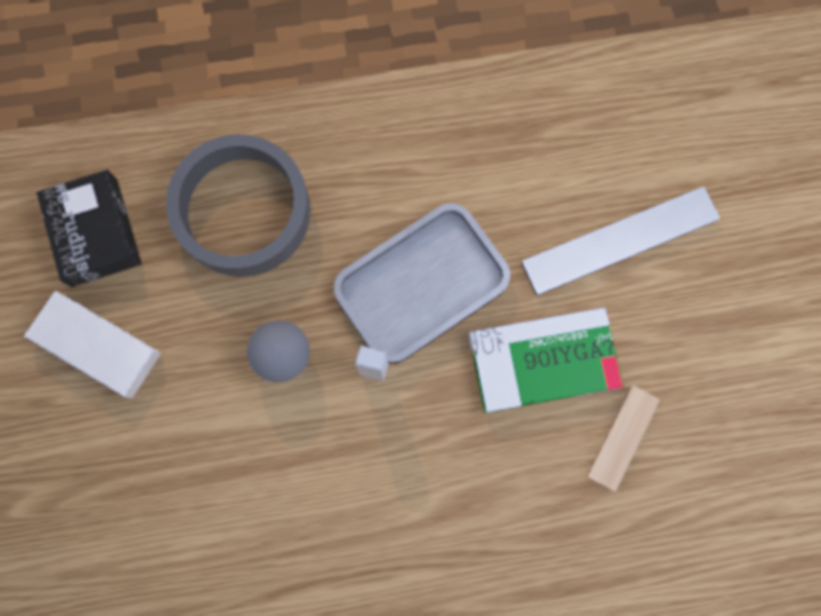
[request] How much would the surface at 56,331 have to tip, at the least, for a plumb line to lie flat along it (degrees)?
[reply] 90
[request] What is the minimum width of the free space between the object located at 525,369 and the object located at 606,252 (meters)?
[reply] 0.018
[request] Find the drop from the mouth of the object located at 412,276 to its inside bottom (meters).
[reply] 0.009
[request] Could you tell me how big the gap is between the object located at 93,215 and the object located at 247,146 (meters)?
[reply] 0.029
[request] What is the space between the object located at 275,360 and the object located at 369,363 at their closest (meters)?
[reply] 0.034
